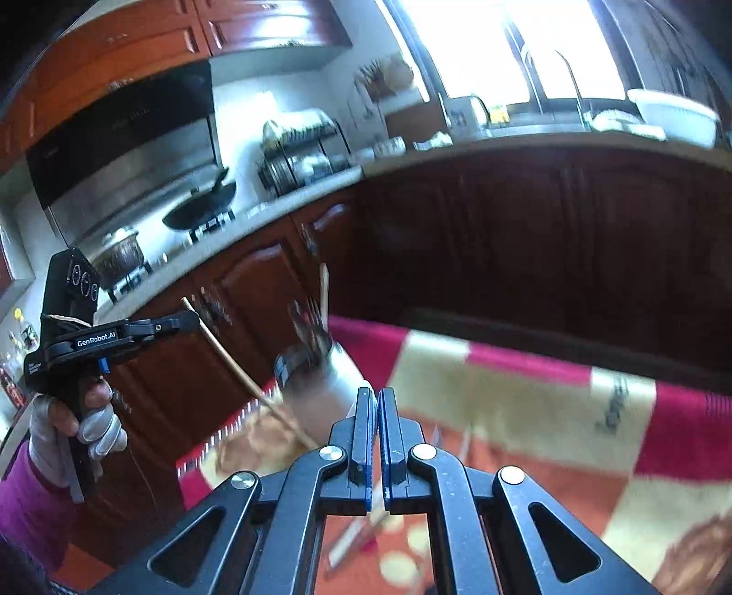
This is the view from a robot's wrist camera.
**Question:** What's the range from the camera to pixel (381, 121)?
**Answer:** about 1366 mm

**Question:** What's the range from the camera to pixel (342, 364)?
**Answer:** about 316 mm

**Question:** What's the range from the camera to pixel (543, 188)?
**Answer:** about 643 mm

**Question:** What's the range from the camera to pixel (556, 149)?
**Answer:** about 537 mm

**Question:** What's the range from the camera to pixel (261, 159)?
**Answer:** about 1247 mm

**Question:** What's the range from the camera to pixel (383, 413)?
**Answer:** about 102 mm

